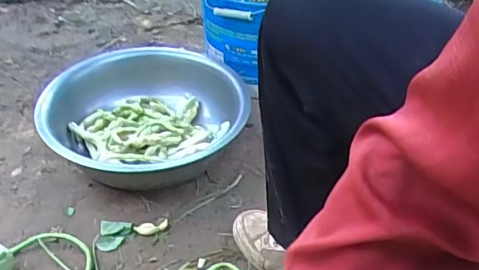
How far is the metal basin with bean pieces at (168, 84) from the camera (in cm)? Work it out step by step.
Endpoints: (34, 114), (249, 114)
Physical span ~ 37.9 cm
Span in pixels = 249 - 34 = 215 px
Focal length ~ 490 px
Depth = focal length * physical span / span in pixels = 490 * 37.9 / 215 = 86.4 cm
